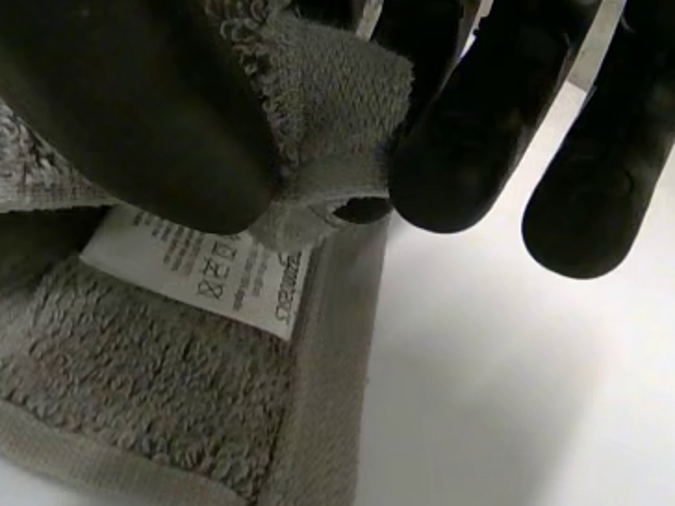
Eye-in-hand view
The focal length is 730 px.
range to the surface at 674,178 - 48.1 cm
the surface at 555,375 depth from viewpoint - 23.8 cm
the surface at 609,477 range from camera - 21.0 cm
